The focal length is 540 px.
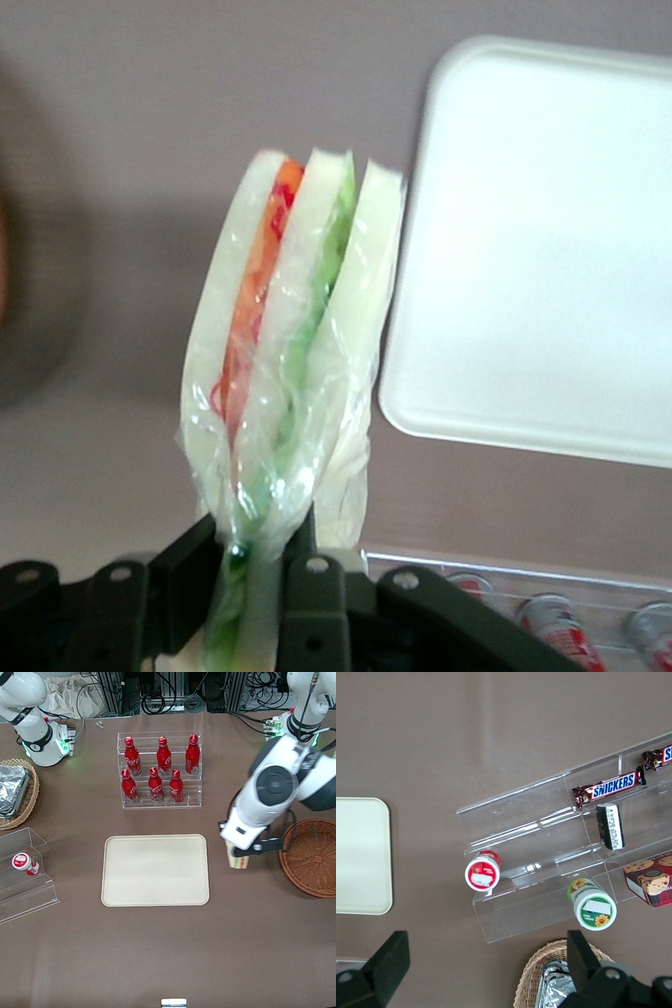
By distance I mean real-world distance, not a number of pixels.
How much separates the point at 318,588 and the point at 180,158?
0.32 metres

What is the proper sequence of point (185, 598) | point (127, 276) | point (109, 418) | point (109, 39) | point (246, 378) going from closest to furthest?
point (185, 598) → point (246, 378) → point (109, 39) → point (127, 276) → point (109, 418)

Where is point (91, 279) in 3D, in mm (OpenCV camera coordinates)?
(-175, -41, 383)

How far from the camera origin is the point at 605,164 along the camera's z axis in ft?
1.17

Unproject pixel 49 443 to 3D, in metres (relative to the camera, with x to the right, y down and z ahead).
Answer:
(-0.230, 0.086, 0.427)

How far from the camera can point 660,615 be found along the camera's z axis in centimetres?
46.5

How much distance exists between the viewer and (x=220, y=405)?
0.14 m

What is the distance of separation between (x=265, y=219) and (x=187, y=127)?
0.24 meters

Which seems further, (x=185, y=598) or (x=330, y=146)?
(x=330, y=146)

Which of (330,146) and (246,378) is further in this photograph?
(330,146)

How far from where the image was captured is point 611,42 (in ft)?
1.10

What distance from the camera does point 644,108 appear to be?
34.6 cm

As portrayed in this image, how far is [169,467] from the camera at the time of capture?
43.4 cm

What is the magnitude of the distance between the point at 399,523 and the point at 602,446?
17.1 cm

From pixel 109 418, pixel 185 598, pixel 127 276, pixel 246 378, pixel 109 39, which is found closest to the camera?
pixel 185 598

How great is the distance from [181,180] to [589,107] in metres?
0.27

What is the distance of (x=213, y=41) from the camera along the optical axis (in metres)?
0.34

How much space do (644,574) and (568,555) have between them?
6.9 centimetres

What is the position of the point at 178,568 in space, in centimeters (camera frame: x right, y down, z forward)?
(-3.4, 5.0, 11.5)

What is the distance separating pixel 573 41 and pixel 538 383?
22.6 centimetres

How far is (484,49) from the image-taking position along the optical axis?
0.34 m

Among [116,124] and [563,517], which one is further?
[563,517]

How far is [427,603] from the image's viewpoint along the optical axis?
10.2cm
